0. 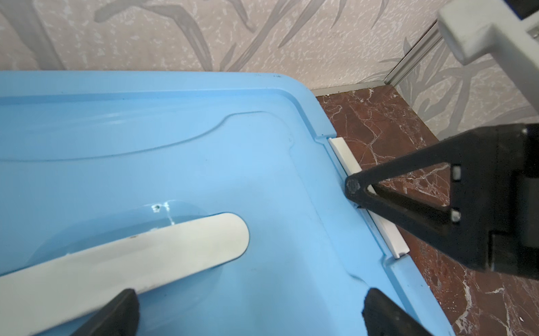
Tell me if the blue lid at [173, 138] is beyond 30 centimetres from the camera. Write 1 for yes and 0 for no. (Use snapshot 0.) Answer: 0
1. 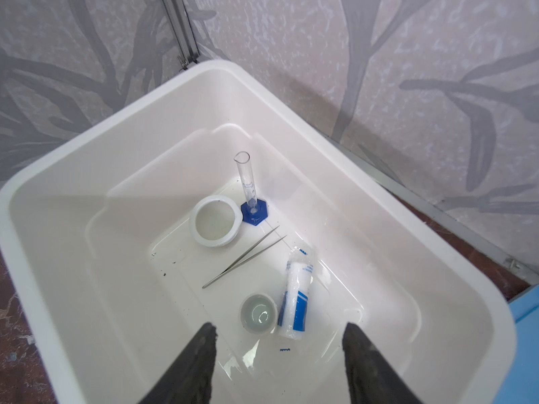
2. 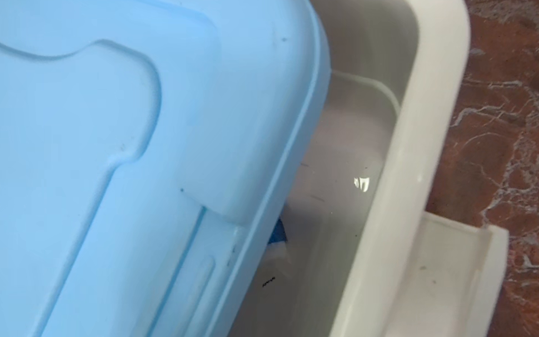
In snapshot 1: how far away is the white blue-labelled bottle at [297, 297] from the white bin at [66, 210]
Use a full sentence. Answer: In the real scene, the white bin at [66, 210] and the white blue-labelled bottle at [297, 297] are separated by 25.2 centimetres, point to point.
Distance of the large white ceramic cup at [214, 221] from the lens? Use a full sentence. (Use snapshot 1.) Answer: The camera's distance to the large white ceramic cup at [214, 221] comes out to 32.8 centimetres.
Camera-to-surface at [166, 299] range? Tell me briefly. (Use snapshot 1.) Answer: The depth of the surface at [166, 299] is 29.5 centimetres.
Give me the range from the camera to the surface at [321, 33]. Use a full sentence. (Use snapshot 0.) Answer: The camera sees the surface at [321, 33] at a depth of 45.2 centimetres.
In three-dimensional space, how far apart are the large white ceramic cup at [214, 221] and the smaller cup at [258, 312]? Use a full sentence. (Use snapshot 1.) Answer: The 3D distance between the large white ceramic cup at [214, 221] and the smaller cup at [258, 312] comes to 13.0 centimetres.
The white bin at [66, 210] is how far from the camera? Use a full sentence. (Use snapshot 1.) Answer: Seen from the camera, the white bin at [66, 210] lies at a depth of 22.0 centimetres.
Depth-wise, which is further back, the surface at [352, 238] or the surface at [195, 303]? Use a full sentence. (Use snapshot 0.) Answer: Of the surface at [352, 238] and the surface at [195, 303], the one farther from the camera is the surface at [352, 238].
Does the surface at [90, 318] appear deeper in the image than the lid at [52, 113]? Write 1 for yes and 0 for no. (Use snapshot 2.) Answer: 0
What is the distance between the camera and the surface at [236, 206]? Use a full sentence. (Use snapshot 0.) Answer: Along the camera's viewing axis, the surface at [236, 206] is 13.5 centimetres out.
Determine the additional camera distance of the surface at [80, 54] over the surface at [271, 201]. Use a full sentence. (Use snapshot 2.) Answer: The range offset of the surface at [80, 54] beyond the surface at [271, 201] is 3.6 centimetres.
